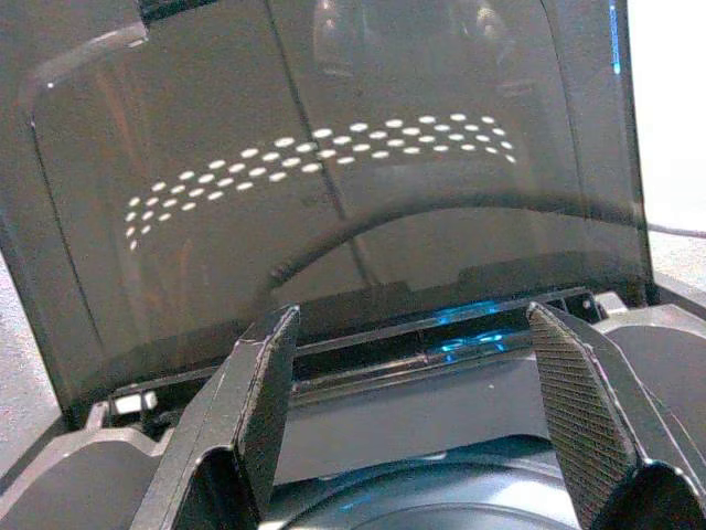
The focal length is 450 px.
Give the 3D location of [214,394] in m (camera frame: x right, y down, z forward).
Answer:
(-0.024, 0.022, 0.078)

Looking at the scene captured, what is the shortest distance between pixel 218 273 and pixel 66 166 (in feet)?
0.42

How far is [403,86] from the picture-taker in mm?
299

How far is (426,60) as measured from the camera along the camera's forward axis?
0.29 meters

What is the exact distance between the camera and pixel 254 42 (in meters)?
0.29

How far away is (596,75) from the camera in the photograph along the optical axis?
0.959 ft

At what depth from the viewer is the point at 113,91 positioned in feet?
1.00

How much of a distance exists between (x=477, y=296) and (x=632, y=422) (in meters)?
0.27

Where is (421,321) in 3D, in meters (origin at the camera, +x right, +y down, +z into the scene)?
(0.047, 0.039, 0.326)

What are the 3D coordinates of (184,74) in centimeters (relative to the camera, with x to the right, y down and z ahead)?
(-11.4, -12.9, 30.1)

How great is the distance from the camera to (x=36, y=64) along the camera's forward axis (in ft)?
1.01

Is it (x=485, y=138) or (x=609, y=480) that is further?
(x=485, y=138)

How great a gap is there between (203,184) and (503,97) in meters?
0.21

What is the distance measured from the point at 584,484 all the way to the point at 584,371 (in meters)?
0.02

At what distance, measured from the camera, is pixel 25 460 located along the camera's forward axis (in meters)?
0.29

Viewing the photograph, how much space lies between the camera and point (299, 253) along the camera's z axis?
327 millimetres

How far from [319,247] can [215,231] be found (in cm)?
7.4

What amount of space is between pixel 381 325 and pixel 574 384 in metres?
0.25

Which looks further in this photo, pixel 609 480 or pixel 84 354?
pixel 84 354

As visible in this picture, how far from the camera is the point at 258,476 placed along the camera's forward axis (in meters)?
0.08
